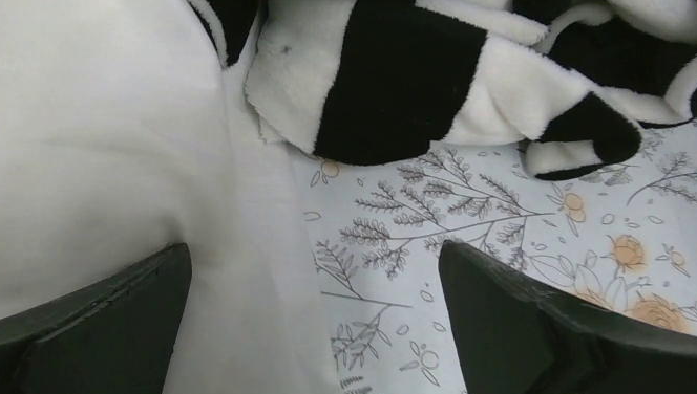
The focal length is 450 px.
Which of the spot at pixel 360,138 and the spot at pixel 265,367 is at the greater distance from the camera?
The spot at pixel 360,138
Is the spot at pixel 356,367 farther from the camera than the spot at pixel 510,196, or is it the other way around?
The spot at pixel 510,196
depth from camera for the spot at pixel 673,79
Roughly 20.0 cm
